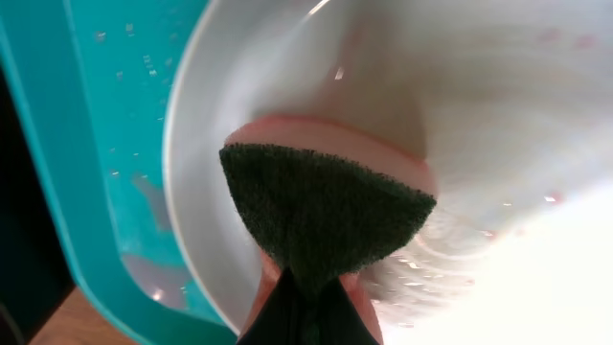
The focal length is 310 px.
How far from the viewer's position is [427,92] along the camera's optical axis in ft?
0.294

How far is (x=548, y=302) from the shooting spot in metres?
0.112

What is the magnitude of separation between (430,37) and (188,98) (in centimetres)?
7.1

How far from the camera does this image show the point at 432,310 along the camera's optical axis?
0.125 m

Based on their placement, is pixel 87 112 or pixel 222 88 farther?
pixel 87 112

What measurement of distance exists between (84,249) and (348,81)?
0.138m

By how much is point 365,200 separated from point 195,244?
0.071 meters

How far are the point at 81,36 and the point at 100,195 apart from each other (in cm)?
6.5

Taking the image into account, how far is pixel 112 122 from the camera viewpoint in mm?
119

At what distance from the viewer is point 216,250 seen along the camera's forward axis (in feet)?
0.397

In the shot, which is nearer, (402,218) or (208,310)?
(402,218)

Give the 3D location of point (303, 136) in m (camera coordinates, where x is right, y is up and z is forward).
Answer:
(-0.001, 0.011, 0.092)

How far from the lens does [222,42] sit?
87 mm

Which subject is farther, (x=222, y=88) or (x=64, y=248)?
(x=64, y=248)

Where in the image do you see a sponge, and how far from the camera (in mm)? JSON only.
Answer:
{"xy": [326, 207], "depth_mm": 77}

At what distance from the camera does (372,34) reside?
0.275 ft

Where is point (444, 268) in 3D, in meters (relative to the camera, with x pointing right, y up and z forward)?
(0.051, -0.035, 0.114)

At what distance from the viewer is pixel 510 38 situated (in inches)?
3.09
